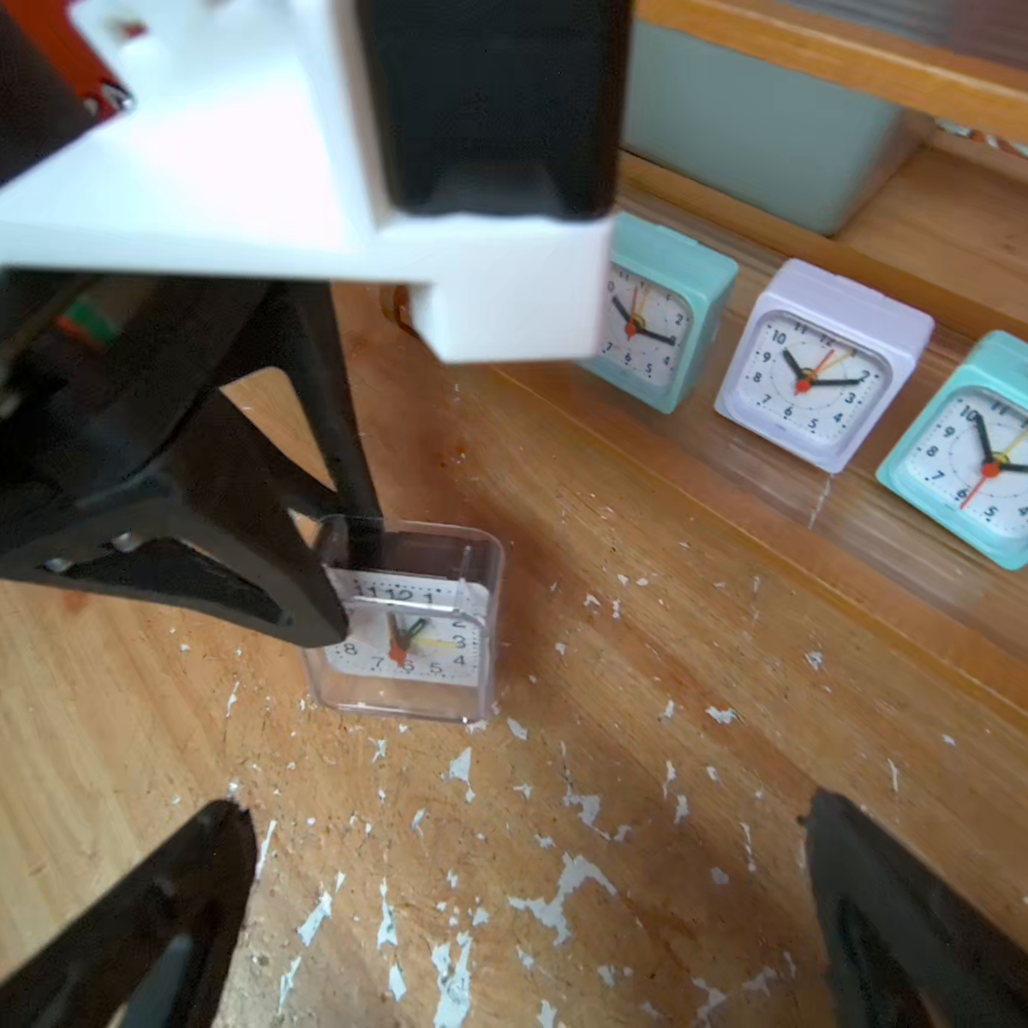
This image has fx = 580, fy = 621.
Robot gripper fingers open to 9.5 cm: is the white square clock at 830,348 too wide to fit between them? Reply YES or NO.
NO.

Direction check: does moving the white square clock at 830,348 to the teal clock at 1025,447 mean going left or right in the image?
Right.

